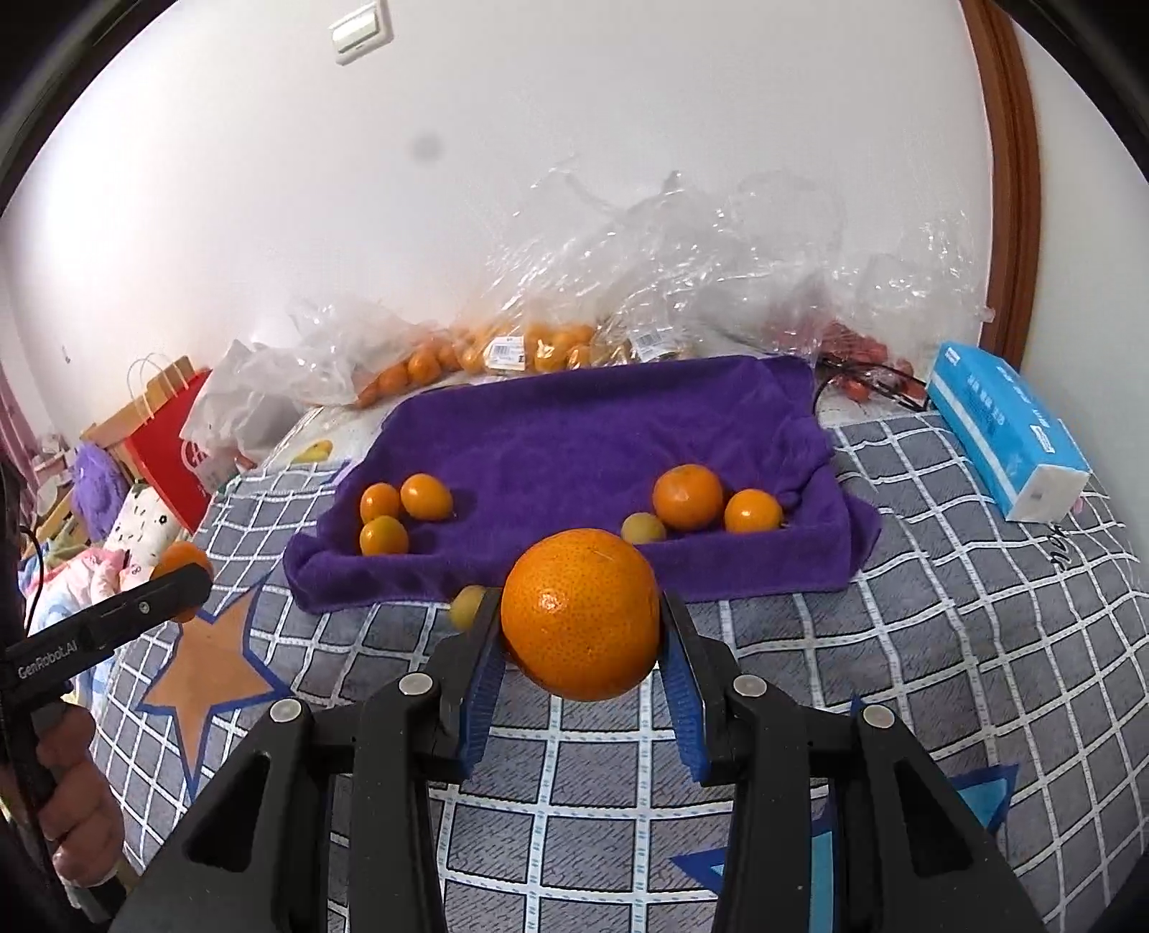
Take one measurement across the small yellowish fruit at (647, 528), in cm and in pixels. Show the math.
Actual size ≈ 2.4 cm
Opposite edges: (621, 528), (665, 528)
Apparent size = 665 − 621 = 44 px
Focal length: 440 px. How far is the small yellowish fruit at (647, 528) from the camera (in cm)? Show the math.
Distance from the camera = focal length × actual size ÷ apparent size = 440 × 2.4 ÷ 44 = 24.0 cm
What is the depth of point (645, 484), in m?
0.297
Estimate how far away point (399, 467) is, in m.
0.341
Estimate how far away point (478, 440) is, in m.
0.375
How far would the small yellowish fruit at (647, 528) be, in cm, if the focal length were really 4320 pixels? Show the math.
Distance from the camera = focal length × actual size ÷ apparent size = 4320 × 2.4 ÷ 44 = 235.6 cm
